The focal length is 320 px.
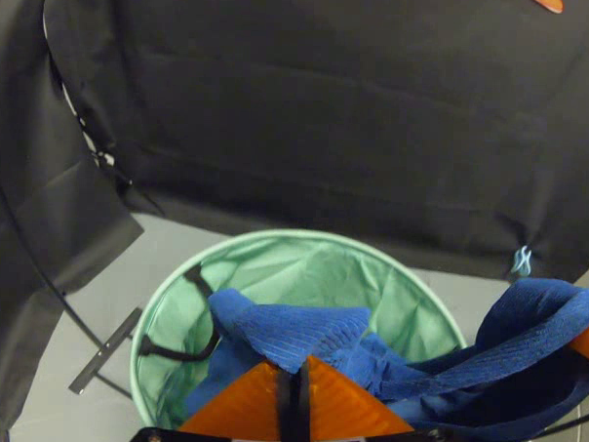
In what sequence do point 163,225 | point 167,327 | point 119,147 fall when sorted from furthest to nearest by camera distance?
point 163,225 > point 119,147 > point 167,327

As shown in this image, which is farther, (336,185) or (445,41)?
(336,185)

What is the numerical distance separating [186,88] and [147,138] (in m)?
0.20

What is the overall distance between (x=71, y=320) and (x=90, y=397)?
23.2 centimetres

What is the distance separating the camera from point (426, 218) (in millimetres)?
906

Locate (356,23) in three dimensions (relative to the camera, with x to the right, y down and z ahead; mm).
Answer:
(127, -459, 514)

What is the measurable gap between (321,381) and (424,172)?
78.4 cm

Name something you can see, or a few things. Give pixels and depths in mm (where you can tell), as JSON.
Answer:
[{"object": "pale grey floor", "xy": [83, 434]}, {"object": "black cloth wall", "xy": [356, 103], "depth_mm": 658}, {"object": "round green laundry hamper", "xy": [297, 273], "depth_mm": 419}]

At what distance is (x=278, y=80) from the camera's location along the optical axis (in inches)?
24.58

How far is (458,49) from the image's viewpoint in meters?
0.53

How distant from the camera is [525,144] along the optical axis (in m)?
0.69

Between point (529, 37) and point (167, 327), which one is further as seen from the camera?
point (529, 37)

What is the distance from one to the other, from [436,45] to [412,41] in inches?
2.23

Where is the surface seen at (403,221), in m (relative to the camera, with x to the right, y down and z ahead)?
(0.334, 0.001, 0.919)

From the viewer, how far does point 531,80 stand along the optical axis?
1.807 ft

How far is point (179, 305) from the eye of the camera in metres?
0.29

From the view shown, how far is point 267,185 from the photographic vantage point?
844 millimetres

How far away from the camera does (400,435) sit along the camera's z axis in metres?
0.07
